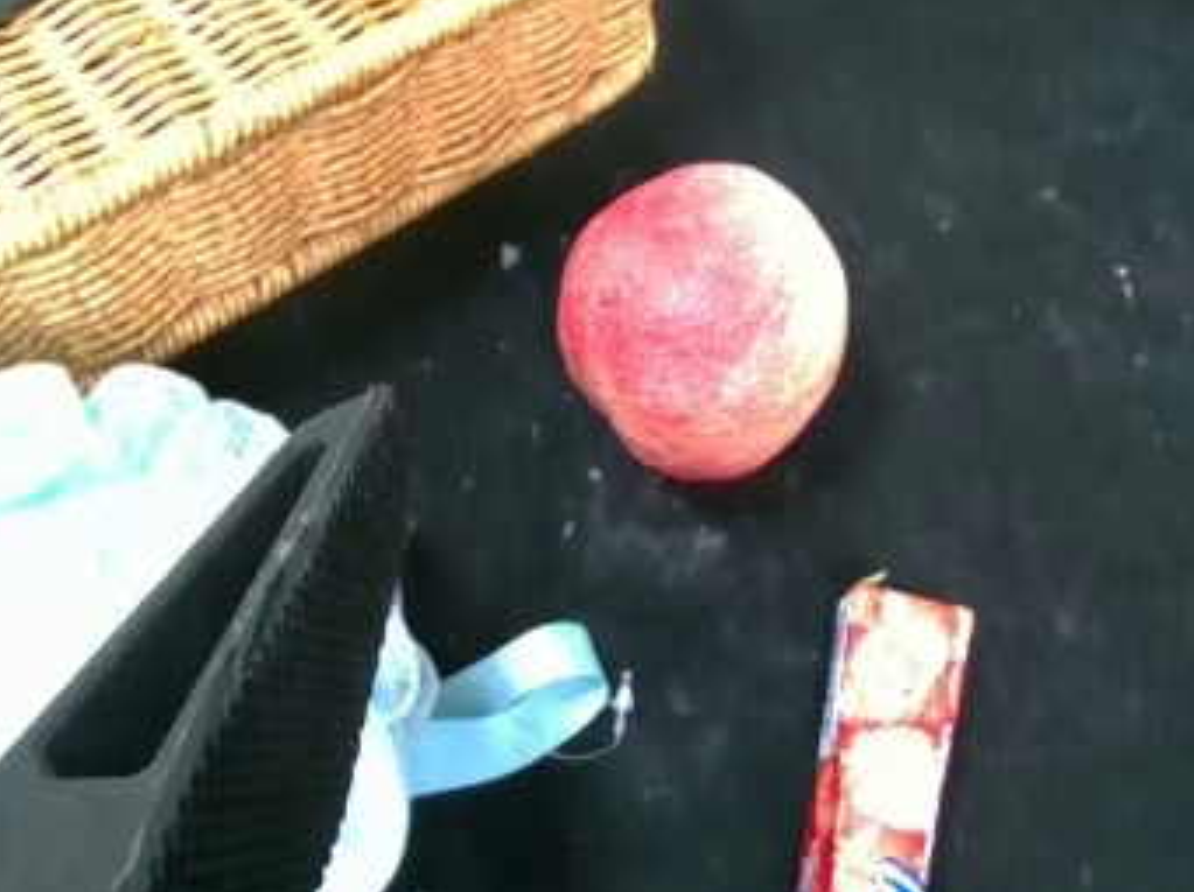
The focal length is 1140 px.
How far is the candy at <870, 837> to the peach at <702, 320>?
About 12 cm apart.
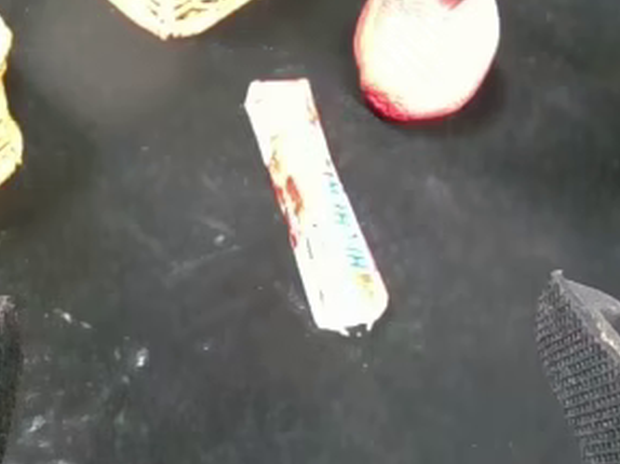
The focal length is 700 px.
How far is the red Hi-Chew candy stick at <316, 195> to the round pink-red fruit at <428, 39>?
About 9 cm apart.
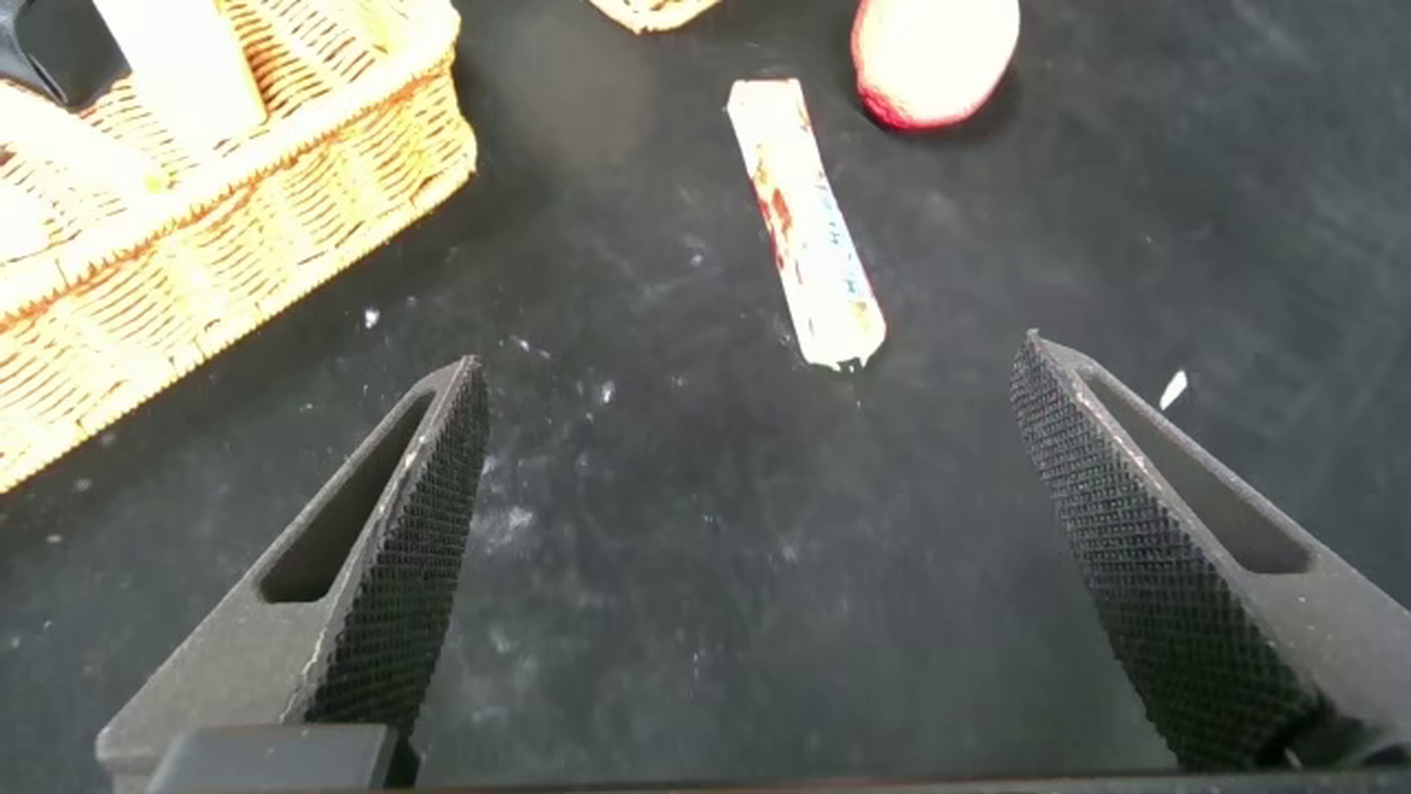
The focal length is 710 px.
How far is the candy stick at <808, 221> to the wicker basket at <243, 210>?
About 19 cm apart.
